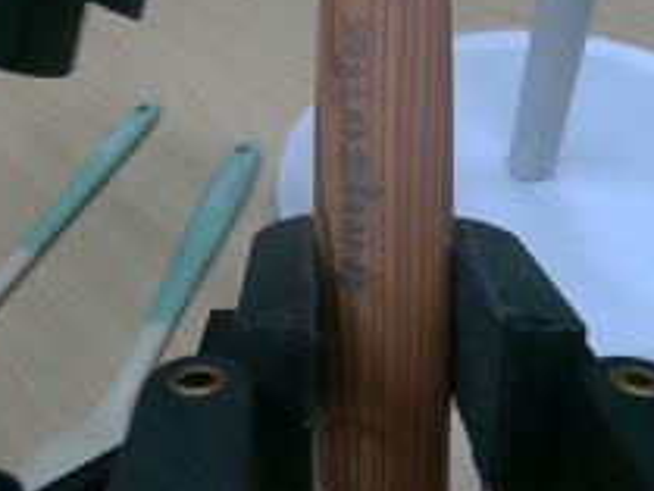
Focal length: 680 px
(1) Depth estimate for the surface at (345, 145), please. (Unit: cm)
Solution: 8.4
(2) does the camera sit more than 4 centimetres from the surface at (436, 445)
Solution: Yes
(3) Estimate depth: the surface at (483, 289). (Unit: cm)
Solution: 7.8
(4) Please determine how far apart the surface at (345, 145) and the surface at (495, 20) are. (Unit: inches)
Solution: 12.9
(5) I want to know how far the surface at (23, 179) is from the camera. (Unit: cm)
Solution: 31.8
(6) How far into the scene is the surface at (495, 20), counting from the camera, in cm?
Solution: 37.6
